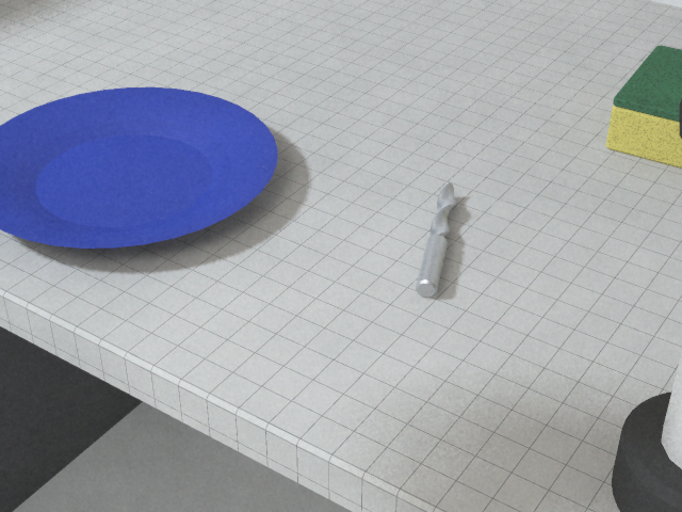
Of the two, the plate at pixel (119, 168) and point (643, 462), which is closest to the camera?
Point (643, 462)

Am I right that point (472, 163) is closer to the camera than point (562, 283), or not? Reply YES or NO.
NO

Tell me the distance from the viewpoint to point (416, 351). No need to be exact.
56 centimetres

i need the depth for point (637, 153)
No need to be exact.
72 centimetres

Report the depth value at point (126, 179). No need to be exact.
69 centimetres

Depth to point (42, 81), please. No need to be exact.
81 centimetres

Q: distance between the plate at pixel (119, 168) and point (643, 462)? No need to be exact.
39 centimetres

